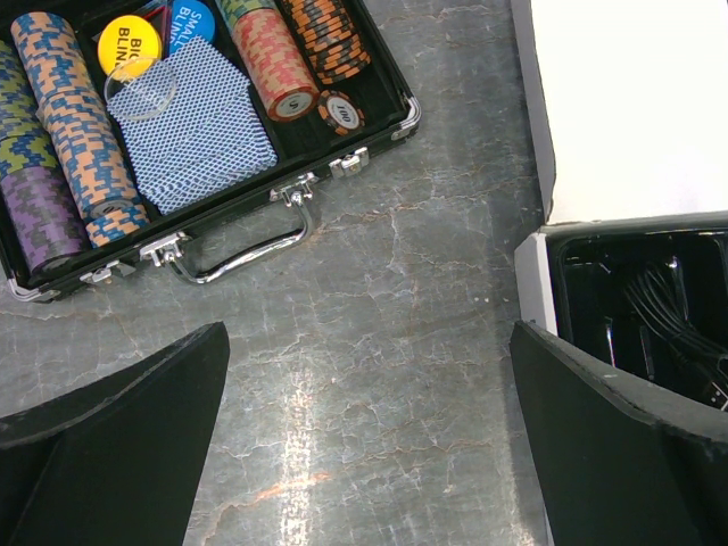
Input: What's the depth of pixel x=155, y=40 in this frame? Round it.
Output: 37 cm, roughly.
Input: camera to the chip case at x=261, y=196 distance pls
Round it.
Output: I'd estimate 33 cm.
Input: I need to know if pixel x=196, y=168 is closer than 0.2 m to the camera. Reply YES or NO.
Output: NO
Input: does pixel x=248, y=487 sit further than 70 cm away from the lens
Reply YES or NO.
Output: NO
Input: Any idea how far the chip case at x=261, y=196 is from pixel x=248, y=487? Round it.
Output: roughly 20 cm
